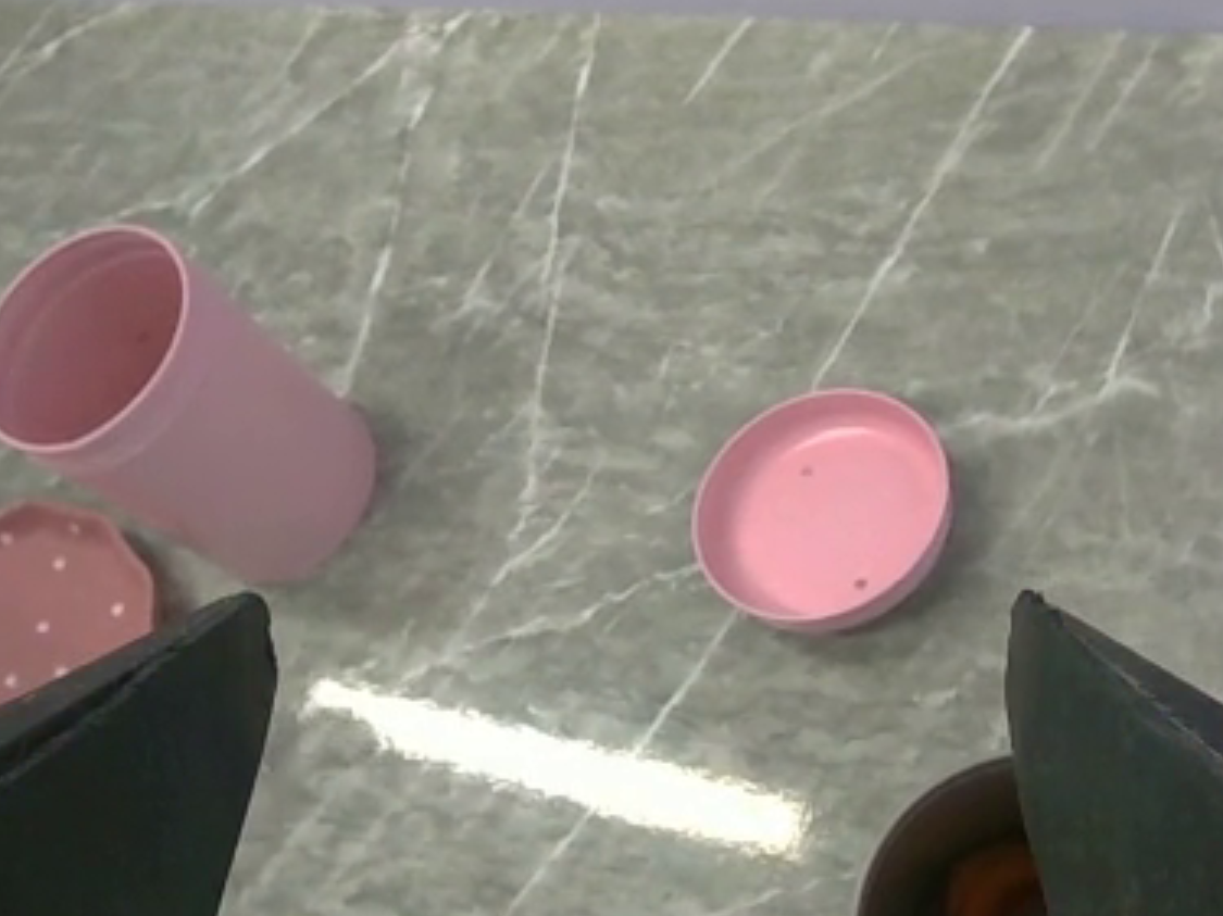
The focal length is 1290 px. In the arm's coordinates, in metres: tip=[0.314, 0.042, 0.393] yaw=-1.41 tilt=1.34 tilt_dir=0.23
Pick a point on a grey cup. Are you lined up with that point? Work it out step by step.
Grey cup: pixel (891, 907)
Spot straight below the gripper: (910, 911)
Offset right in the picture ~ -0.004 m
Offset up in the picture ~ 0.000 m
Picture right, in the arm's axes = (cos(yaw), sin(yaw)) = (cos(-1.41), sin(-1.41)) = (0.160, -0.987)
Picture up, in the arm's axes = (-sin(yaw), cos(yaw)) = (0.987, 0.160)
Move = offset right * picture right + offset up * picture up = -0.004 * (0.160, -0.987) + 0.000 * (0.987, 0.160) = (-0.001, 0.004) m
Target = tip + move = (0.314, 0.042) + (-0.001, 0.004) = (0.313, 0.046) m
Length of the move = sqrt((-0.001)**2 + 0.004**2) = 0.004 m
Lined up (within 0.02 m)? 0.004 < 0.02, so yes
